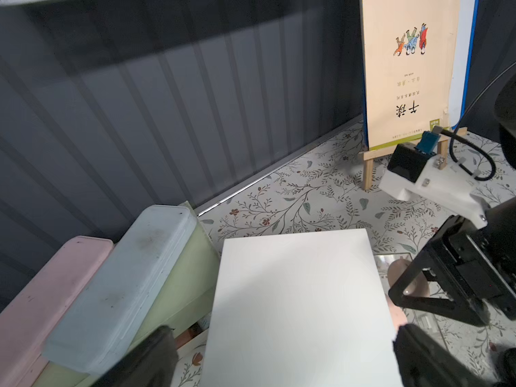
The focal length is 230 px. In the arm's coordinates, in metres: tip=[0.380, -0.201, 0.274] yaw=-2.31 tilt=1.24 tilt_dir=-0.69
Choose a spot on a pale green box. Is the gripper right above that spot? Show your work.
Pale green box: pixel (183, 285)
Spot straight below the gripper: (302, 385)
Offset right in the image ≈ -0.149 m
Offset up in the image ≈ 0.106 m
Image right, in the arm's axes = (cos(yaw), sin(yaw)) = (cos(-2.31), sin(-2.31)) = (-0.674, -0.739)
Image up, in the arm's axes = (-sin(yaw), cos(yaw)) = (0.739, -0.674)
Move = offset right · image right + offset up · image up = -0.149 · (-0.674, -0.739) + 0.106 · (0.739, -0.674) = (0.179, 0.039) m
Target = tip + move = (0.380, -0.201) + (0.179, 0.039) = (0.559, -0.162) m
Length of the move = √(0.179² + 0.039²) = 0.183 m
Lined up (within 0.02 m)? 0.183 ≥ 0.02, so no
